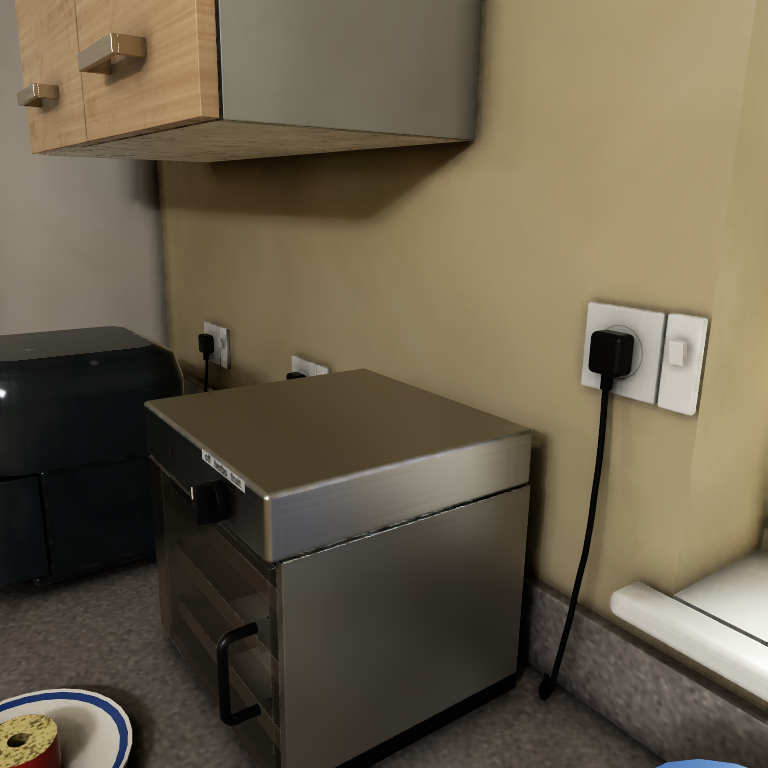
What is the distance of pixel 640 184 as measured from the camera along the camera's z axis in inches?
24.39

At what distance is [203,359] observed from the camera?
1485 millimetres

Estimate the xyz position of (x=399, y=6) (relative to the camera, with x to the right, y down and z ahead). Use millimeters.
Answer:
(15, -372, 684)

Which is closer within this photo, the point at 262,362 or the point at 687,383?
the point at 687,383

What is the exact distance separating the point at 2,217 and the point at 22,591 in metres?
0.901

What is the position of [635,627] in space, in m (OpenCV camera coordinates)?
(0.250, 0.243, 0.691)

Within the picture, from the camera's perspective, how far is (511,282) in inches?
30.05

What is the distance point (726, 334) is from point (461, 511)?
0.921 ft

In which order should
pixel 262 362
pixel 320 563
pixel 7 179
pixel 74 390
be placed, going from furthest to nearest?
pixel 7 179 > pixel 262 362 > pixel 74 390 > pixel 320 563

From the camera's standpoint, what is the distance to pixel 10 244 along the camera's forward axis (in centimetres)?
149.8

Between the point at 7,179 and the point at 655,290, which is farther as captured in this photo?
the point at 7,179

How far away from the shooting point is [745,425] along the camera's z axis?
2.165 feet

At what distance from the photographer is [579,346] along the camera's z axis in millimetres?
699

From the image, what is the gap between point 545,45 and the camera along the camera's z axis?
68.3 centimetres

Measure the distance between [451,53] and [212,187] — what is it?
0.781 meters

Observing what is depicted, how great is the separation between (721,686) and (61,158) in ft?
5.089

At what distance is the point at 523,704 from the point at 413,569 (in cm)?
23.7

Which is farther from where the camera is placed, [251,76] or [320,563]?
[251,76]

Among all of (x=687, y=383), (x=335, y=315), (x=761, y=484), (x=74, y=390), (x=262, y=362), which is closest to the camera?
(x=687, y=383)

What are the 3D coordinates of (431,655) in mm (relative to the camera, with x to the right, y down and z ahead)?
(46, 261, 666)

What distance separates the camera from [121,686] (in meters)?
0.752

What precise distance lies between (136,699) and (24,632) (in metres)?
0.208

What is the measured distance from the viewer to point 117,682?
75.8 cm
